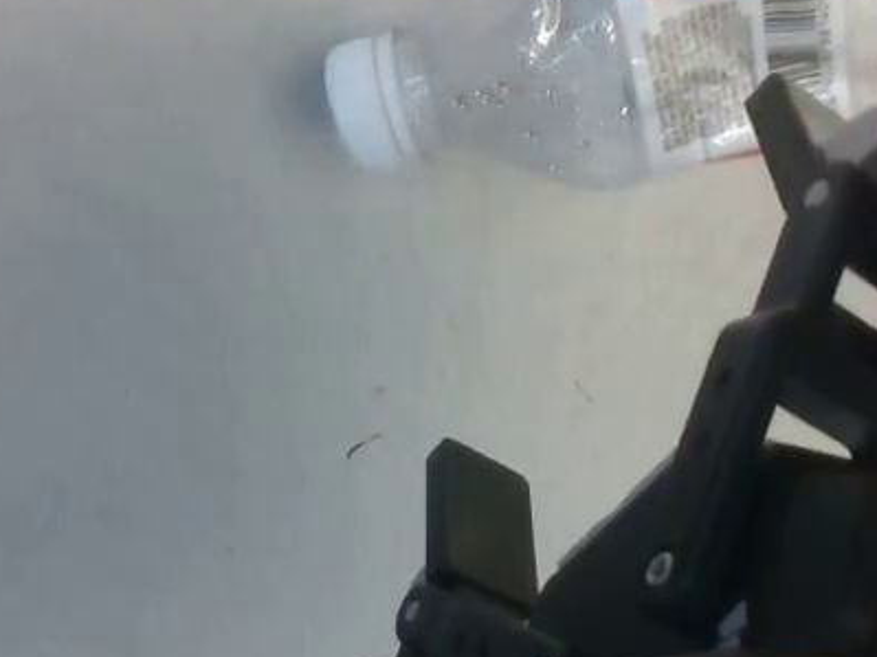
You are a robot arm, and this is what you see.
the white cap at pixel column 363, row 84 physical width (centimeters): 1.8
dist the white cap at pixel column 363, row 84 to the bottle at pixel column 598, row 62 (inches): 2.3
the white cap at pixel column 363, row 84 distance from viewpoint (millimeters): 327
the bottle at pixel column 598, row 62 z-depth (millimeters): 304
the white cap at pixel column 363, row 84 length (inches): 1.3
